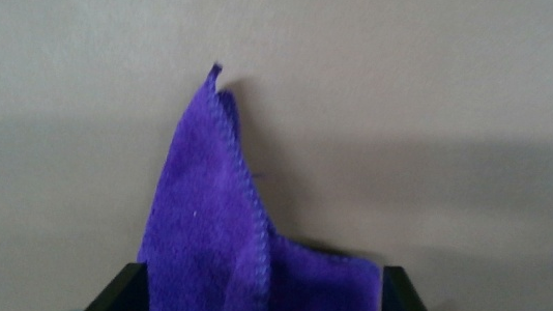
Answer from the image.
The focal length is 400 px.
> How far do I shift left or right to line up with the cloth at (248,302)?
left 0.7 cm
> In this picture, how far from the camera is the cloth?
14.7 cm
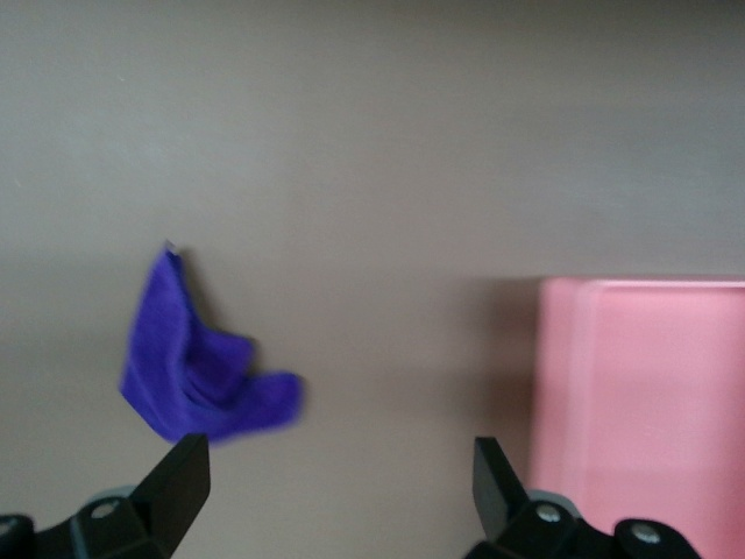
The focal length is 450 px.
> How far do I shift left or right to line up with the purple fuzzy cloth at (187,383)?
left 13.9 cm
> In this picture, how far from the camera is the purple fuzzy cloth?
36.3 cm
